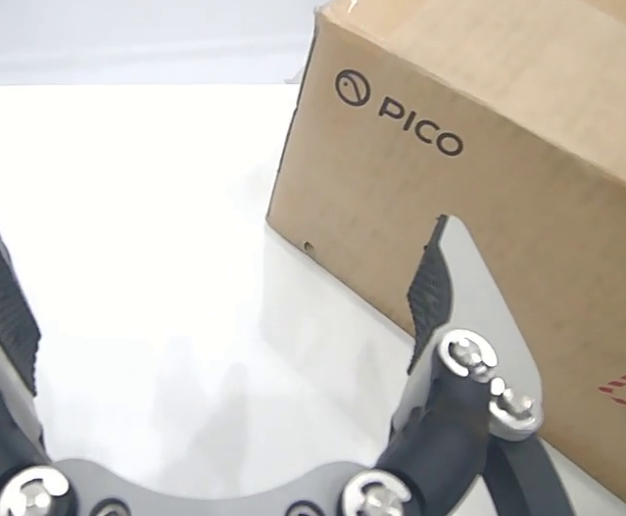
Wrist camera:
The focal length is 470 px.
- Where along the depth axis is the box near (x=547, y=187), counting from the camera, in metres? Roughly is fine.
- Estimated at 0.20 metres.
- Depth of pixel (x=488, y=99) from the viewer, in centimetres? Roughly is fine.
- The camera is 19 centimetres from pixel (x=488, y=99).
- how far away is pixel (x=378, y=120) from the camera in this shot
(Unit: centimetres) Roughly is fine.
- Depth: 22 centimetres.
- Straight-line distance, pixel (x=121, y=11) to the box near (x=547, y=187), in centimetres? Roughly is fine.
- About 167 centimetres, straight-line.
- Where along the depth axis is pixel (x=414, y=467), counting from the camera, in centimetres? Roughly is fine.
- Depth: 8 centimetres.
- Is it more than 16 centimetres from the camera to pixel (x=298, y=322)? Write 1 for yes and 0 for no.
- 1
